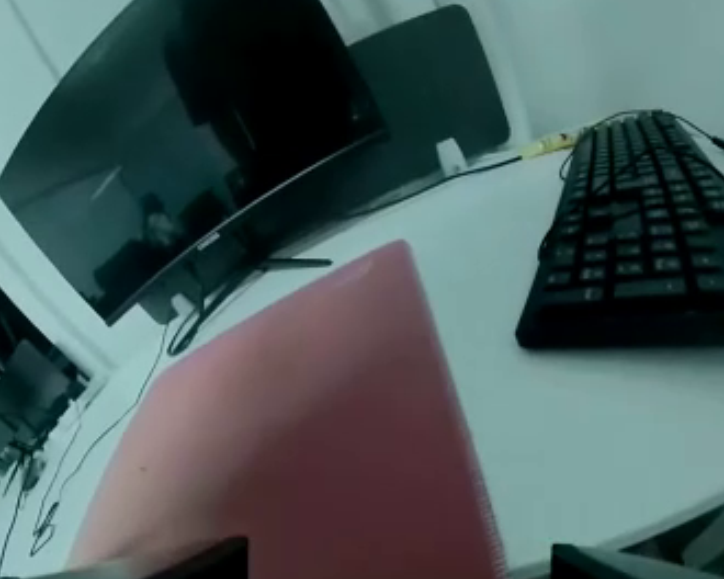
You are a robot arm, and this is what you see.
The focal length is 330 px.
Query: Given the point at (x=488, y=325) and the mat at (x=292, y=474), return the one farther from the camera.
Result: The point at (x=488, y=325).
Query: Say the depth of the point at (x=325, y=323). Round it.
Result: 32 centimetres.
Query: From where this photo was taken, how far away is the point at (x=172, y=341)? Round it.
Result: 63 centimetres.
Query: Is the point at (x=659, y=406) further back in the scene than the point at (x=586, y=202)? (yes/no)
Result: No.
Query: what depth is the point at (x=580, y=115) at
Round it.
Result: 58 centimetres.
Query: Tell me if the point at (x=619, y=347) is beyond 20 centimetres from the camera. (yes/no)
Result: No.
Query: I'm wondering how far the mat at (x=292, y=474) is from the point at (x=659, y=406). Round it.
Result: 20 centimetres.
